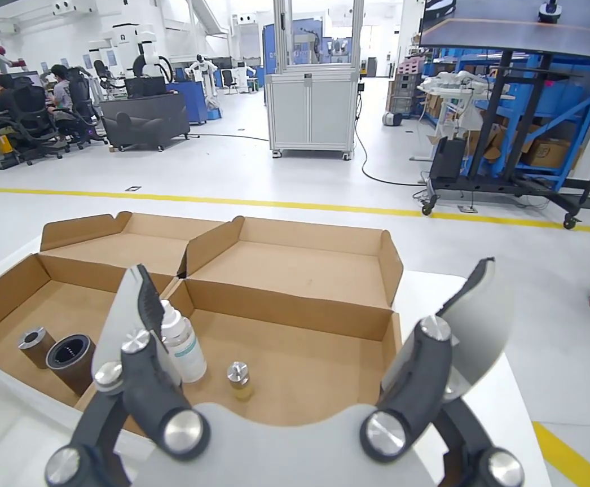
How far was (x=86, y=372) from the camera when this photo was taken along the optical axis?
0.32m

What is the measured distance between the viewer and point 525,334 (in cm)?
101.8

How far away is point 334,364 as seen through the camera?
0.37 m

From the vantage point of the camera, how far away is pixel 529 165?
82.64 inches

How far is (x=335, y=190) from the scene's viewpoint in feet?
7.33

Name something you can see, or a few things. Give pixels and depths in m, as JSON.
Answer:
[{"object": "big screen", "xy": [537, 6], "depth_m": 1.380}]

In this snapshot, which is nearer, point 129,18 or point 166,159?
point 166,159

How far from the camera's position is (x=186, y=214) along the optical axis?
6.318 ft

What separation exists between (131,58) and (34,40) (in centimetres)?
412.0

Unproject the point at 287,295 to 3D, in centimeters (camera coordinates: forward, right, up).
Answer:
(39.2, -1.4, -7.8)

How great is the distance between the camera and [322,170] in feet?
8.56

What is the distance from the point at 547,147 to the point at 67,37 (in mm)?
7835

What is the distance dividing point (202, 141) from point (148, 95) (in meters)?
0.80

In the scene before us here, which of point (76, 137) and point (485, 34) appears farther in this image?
point (76, 137)

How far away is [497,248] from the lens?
1.52 metres

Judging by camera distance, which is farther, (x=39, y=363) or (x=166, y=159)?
(x=166, y=159)

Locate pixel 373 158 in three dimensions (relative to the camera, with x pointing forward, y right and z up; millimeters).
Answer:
(2898, 821, 909)

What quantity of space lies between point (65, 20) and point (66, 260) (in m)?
7.34
